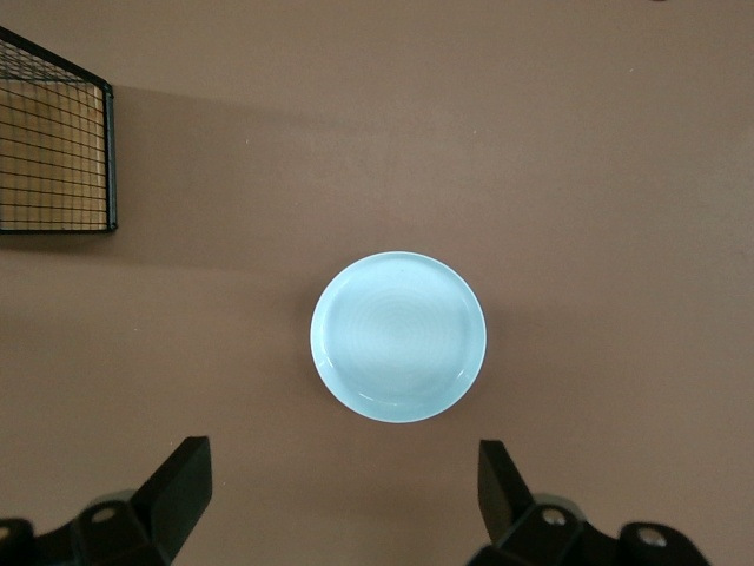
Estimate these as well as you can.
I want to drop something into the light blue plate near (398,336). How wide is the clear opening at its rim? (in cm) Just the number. 17.0
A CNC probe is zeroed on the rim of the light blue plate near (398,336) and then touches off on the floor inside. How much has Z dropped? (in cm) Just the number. 1.8
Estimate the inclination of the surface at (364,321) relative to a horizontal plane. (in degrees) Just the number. 2
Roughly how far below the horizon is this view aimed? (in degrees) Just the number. 82
